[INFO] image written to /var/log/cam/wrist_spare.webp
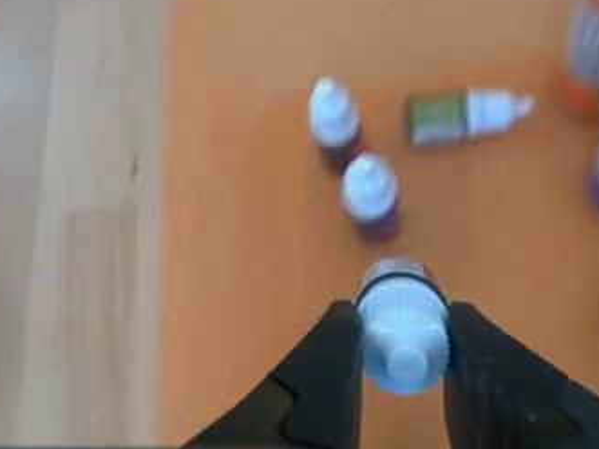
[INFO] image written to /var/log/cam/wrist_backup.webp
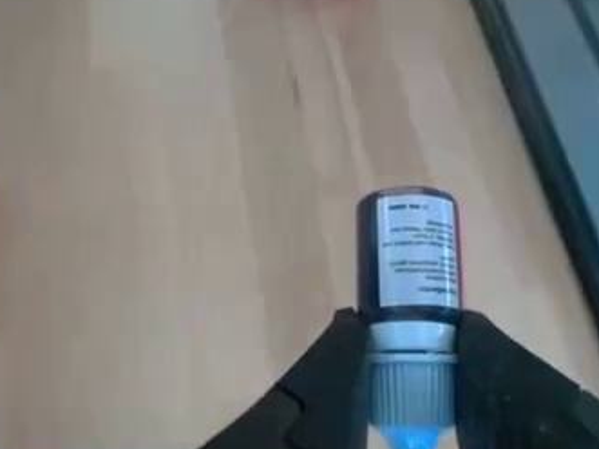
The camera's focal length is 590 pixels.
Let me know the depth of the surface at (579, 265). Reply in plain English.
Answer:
Around 43 cm.
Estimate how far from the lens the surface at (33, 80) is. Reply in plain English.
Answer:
39 cm.
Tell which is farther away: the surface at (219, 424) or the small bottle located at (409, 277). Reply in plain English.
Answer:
That's the surface at (219, 424).
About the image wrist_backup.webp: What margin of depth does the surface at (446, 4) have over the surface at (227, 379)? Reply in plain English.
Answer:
19 cm farther.
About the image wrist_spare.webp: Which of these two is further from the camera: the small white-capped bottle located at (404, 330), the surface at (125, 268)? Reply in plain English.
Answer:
The surface at (125, 268), by depth.
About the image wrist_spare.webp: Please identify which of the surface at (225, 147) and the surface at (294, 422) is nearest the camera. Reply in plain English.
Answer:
It's the surface at (294, 422).
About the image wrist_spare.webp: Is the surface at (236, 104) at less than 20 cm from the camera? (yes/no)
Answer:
No
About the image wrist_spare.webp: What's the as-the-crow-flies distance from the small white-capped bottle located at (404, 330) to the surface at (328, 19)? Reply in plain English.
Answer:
roughly 22 cm
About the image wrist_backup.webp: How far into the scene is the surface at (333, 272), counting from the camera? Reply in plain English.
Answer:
That's 38 cm.
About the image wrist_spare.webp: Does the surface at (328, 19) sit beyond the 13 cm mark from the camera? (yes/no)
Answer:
Yes
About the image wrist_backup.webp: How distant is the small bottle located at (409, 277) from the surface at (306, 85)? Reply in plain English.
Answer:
Best guess: 37 cm.
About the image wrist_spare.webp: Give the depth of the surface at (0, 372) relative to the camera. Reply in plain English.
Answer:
24 cm.
